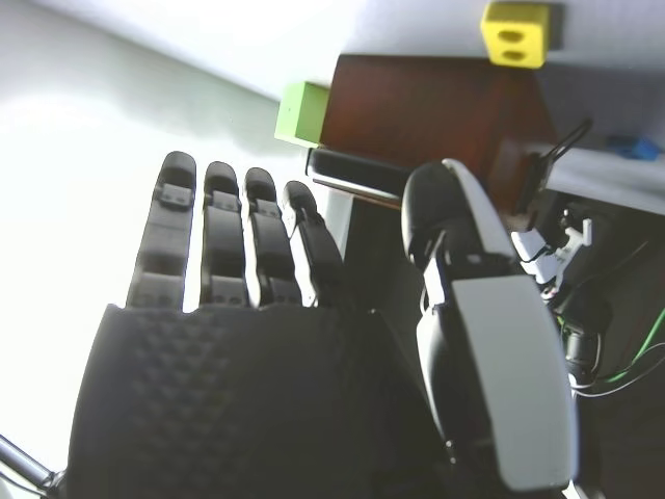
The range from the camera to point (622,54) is 14 cm.
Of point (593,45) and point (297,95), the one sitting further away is point (297,95).
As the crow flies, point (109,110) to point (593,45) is 45 cm.
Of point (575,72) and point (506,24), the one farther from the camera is point (575,72).
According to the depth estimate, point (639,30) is 12 cm from the camera.
